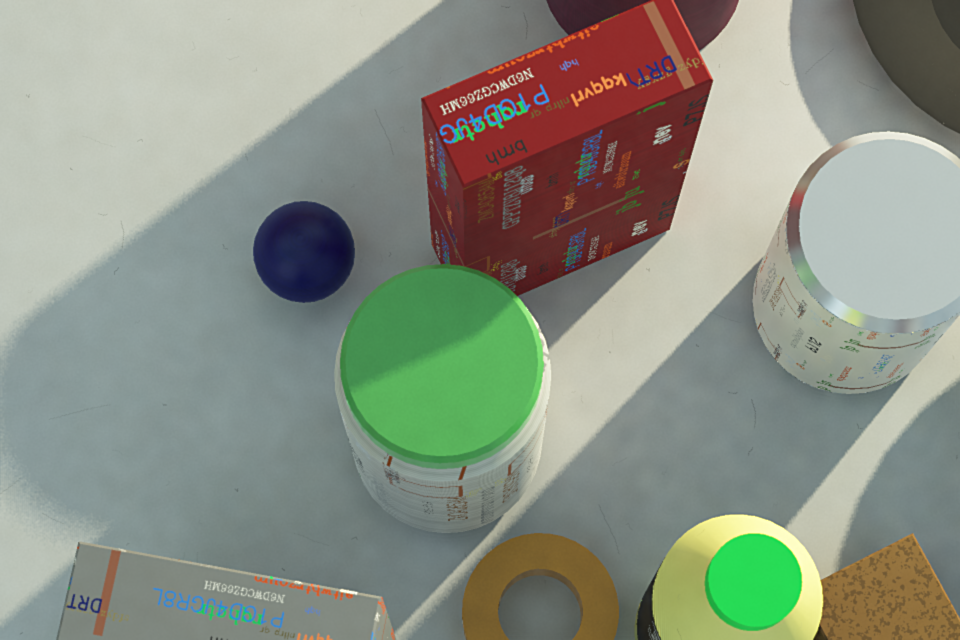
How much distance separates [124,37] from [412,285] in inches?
9.29

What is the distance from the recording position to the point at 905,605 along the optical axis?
0.85 meters

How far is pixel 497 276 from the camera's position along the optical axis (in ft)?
2.84

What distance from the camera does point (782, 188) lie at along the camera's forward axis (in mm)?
922

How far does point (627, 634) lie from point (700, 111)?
219mm

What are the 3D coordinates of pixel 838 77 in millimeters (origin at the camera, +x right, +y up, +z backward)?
(146, 99, -933)

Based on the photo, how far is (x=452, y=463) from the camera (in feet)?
2.47

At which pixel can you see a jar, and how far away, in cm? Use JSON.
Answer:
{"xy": [444, 396], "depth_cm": 75.6}

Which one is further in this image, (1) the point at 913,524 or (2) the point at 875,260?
(1) the point at 913,524

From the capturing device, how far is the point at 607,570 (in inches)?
34.83

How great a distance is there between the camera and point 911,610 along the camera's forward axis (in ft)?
2.79

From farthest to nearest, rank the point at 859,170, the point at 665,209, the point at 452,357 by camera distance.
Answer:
the point at 665,209 > the point at 859,170 > the point at 452,357

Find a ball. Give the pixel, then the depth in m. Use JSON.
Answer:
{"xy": [304, 251], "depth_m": 0.874}

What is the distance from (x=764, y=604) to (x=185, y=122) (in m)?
0.34

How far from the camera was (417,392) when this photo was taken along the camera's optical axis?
0.76 meters

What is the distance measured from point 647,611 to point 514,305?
5.01 inches

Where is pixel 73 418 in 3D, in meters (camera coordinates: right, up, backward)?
(-0.160, -0.039, -0.899)

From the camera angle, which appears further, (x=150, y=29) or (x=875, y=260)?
(x=150, y=29)

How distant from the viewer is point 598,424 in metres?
0.90
